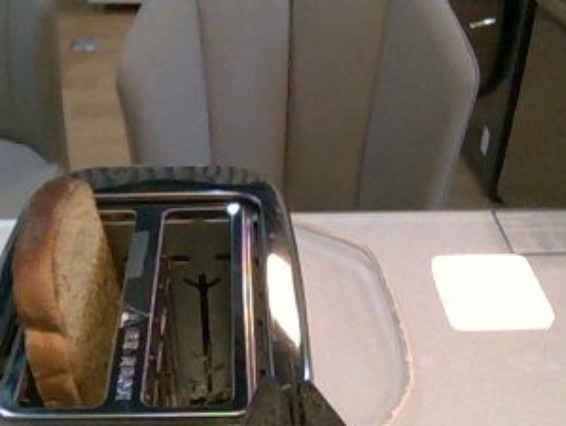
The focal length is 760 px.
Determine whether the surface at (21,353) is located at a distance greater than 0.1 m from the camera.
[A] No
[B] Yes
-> [B]
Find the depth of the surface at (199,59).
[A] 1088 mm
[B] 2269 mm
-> [A]
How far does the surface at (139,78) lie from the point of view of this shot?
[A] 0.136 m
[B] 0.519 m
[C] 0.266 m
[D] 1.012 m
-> [D]
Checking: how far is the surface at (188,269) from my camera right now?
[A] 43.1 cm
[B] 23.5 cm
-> [A]
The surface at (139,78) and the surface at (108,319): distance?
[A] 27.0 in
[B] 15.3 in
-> [A]
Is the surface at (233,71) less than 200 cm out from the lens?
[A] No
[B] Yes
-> [B]
